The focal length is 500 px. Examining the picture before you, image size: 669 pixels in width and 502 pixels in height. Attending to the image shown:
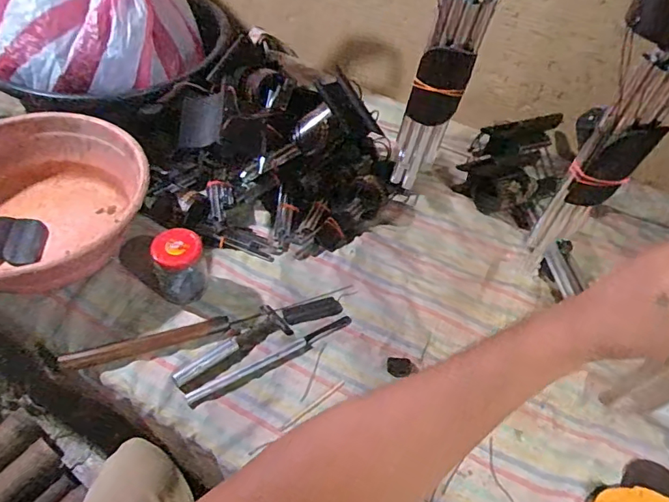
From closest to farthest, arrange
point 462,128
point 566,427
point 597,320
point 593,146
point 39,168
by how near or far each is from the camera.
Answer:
point 597,320 → point 593,146 → point 566,427 → point 39,168 → point 462,128

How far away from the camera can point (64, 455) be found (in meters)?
1.012

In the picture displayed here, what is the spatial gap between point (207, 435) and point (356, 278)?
11.89 inches

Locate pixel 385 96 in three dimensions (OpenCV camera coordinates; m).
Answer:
(0.097, -0.295, 0.953)

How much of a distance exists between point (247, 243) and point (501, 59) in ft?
1.711

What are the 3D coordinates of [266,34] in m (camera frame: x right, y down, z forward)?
(-0.139, -0.437, 0.998)

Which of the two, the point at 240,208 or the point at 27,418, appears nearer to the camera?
the point at 240,208

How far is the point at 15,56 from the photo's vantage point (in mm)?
739

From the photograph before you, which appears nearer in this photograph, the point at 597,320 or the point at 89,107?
the point at 597,320

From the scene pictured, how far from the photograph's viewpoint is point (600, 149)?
1.508 ft

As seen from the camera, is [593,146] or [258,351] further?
[258,351]

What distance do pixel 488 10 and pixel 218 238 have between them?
0.474 m

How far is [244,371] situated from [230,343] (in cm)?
4.6

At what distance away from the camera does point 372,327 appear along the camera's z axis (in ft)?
2.263

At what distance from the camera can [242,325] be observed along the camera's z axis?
0.673 meters

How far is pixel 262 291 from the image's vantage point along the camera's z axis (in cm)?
71.2

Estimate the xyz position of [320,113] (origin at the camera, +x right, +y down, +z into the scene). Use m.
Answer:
(-0.023, -0.216, 0.779)

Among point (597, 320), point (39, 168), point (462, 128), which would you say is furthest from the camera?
point (462, 128)

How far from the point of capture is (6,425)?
976 millimetres

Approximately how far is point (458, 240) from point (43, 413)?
91.6cm

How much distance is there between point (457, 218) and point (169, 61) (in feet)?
1.874

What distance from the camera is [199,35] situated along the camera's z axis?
38.03 inches

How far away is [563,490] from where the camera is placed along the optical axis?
1.873ft
